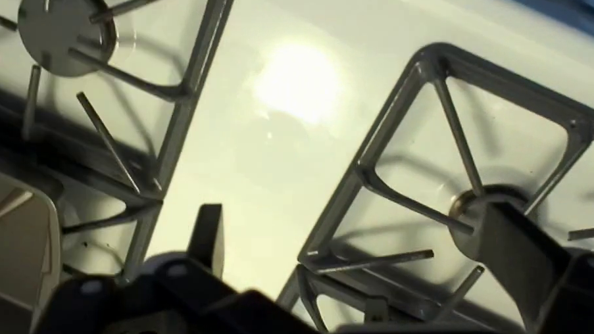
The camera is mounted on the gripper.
Give the depth of the pot grate @ (393, 118) relative to the camera. (Unit: centimeters)
Answer: 40
When you look at this picture and think about how far things are from the camera, which would you say is nearer, the pan grate @ (207, 32) or point (512, 291)?
Answer: point (512, 291)
Depth of the stovetop @ (262, 183) from the viewer (centimeters)?
Answer: 44
